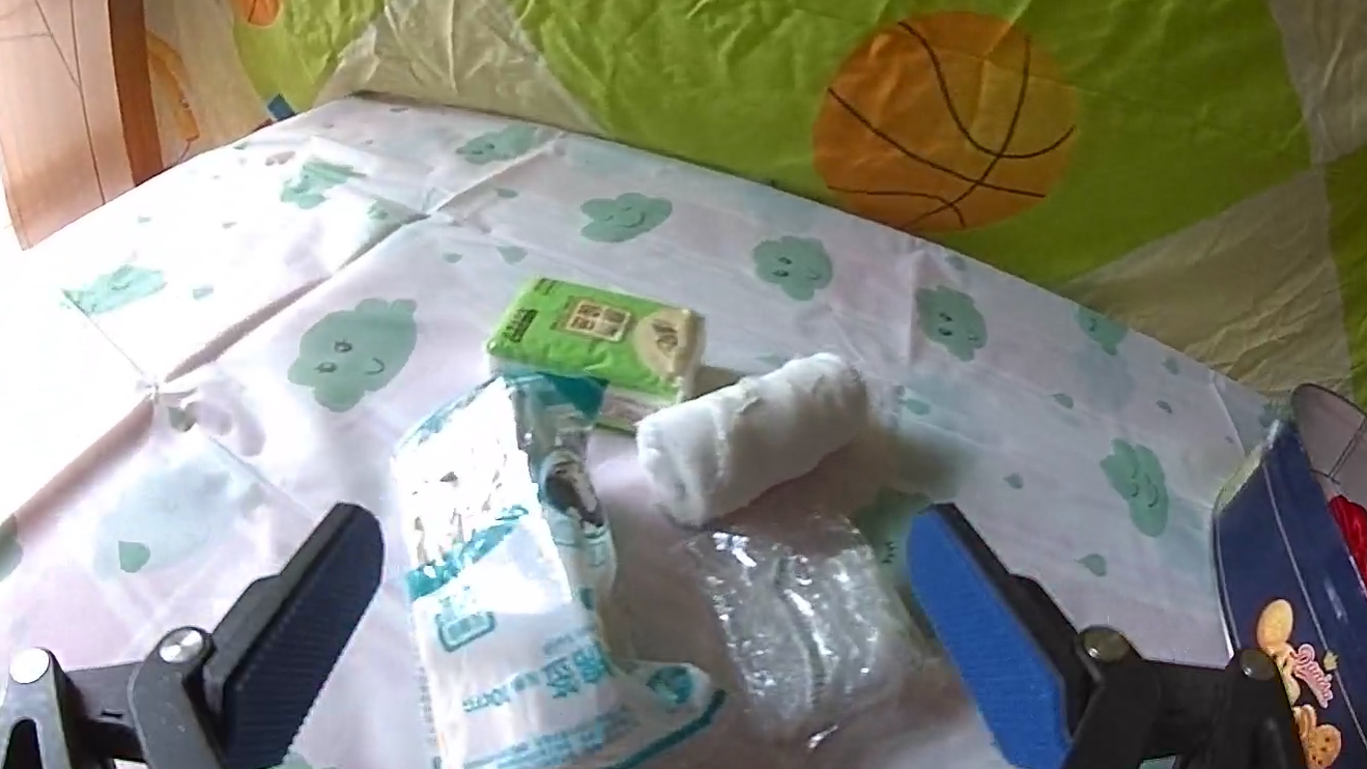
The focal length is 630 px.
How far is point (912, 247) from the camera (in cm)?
36.0
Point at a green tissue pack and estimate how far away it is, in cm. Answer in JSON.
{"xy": [600, 337], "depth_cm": 21.5}
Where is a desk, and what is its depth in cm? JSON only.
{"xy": [175, 451], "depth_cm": 17.2}
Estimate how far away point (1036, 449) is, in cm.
23.6
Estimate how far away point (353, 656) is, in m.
0.14
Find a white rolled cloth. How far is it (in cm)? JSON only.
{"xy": [761, 435], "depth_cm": 18.1}
